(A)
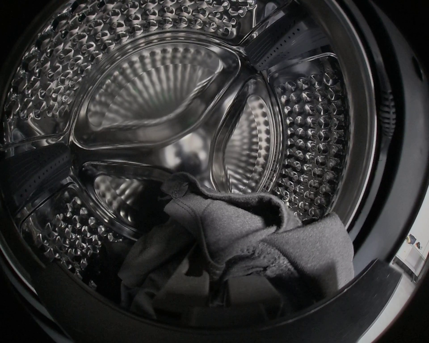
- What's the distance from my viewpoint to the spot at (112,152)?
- 0.165 m.
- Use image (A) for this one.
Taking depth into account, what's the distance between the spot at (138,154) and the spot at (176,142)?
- 0.071 m.
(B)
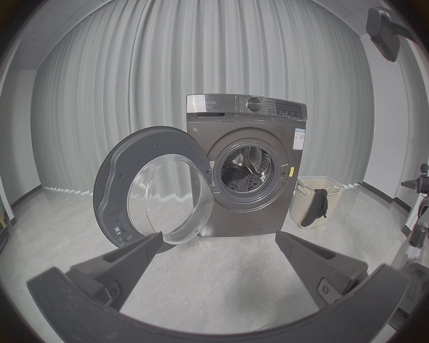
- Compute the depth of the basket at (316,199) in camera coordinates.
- 0.621 m.
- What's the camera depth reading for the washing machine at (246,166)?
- 0.886 m.
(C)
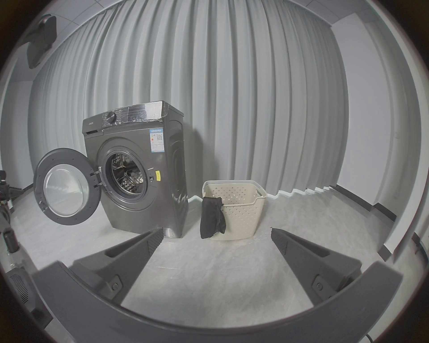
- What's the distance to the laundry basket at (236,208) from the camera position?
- 0.634 m.
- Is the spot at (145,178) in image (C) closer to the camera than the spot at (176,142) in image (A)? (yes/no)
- No.
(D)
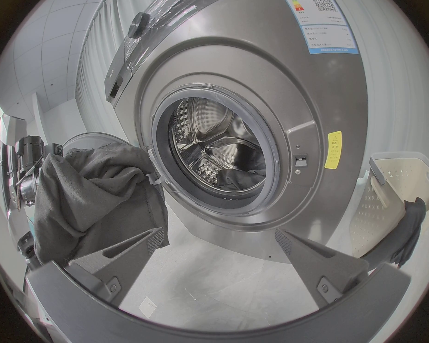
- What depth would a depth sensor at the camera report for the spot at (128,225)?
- 0.144 m.
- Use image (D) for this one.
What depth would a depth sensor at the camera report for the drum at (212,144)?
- 0.596 m.
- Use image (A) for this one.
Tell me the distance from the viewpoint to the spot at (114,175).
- 0.180 m.
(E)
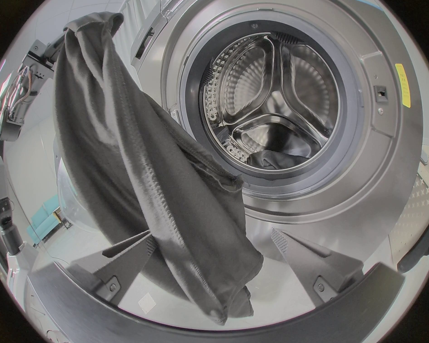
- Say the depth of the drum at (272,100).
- 0.359 m.
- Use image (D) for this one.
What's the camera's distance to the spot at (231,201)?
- 0.352 m.
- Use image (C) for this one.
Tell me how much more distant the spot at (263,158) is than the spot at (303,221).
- 0.294 m.
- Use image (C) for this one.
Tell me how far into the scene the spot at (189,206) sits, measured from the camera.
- 1.121 m.
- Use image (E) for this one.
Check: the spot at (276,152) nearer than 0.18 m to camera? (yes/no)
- No.
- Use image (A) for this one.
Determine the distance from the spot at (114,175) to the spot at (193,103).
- 0.202 m.
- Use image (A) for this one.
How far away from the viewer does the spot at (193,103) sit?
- 0.191 m.
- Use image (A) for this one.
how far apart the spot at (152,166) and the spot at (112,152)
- 0.080 m.
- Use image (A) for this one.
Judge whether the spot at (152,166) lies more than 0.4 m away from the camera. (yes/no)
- No.
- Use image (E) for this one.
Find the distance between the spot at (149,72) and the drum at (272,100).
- 0.410 m.
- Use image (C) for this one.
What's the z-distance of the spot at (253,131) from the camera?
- 1.052 m.
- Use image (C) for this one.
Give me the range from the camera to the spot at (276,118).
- 1.029 m.
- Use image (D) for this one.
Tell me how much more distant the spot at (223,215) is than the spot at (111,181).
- 0.243 m.
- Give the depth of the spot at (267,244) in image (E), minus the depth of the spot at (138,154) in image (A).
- 0.141 m.
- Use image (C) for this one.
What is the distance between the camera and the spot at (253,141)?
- 1.091 m.
